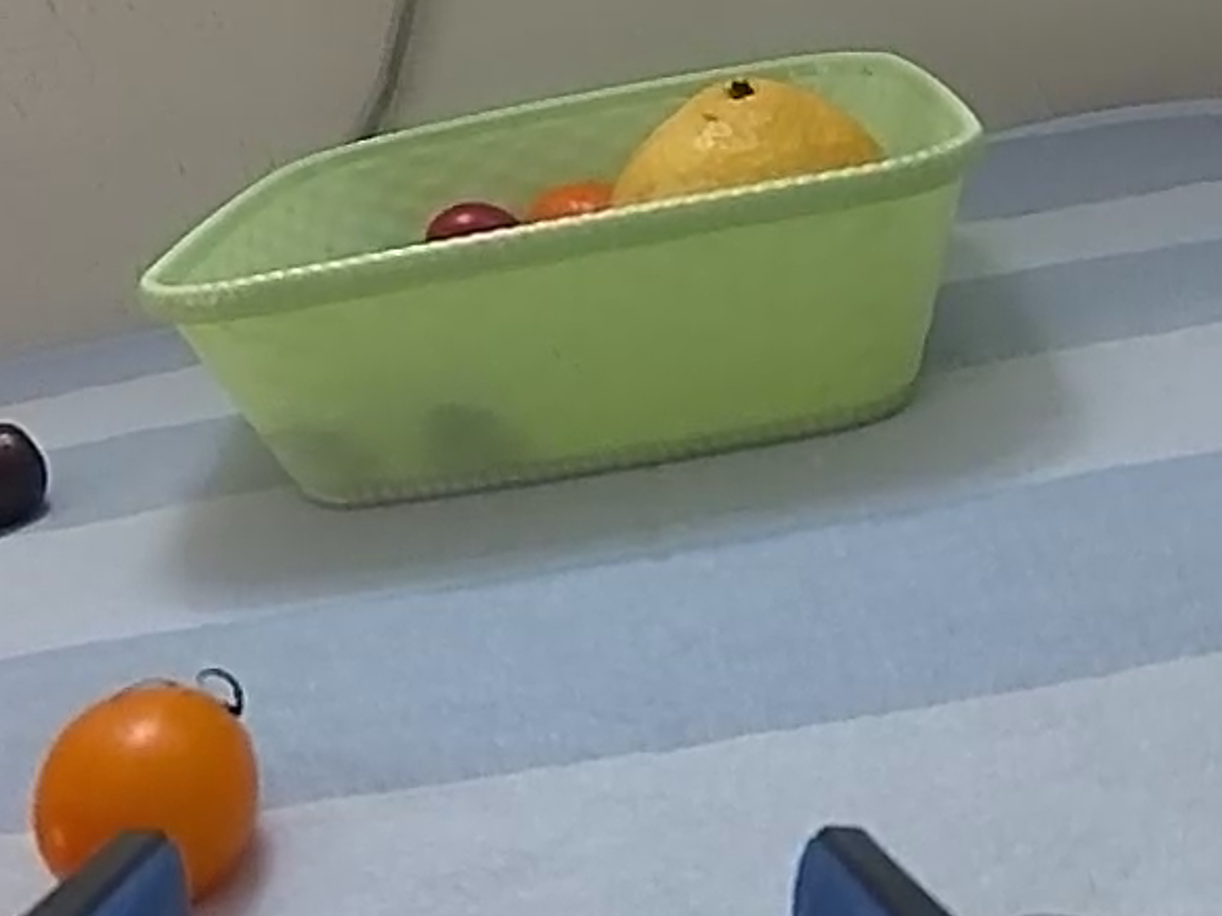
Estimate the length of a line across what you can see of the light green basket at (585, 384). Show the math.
True span: about 14.6 cm
Edge pixels: (192, 345), (954, 222)
Span in the image = sqrt((954 - 192)^2 + (345 - 222)^2) = 772 px
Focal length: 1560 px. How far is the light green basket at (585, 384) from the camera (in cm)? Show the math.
Depth = focal length * true span / span in the image = 1560 * 14.6 / 772 = 29.5 cm
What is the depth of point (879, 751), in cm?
20.0
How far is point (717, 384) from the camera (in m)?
0.29
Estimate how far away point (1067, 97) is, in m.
0.48
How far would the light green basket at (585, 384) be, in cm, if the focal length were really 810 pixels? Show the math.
Depth = focal length * true span / span in the image = 810 * 14.6 / 772 = 15.3 cm
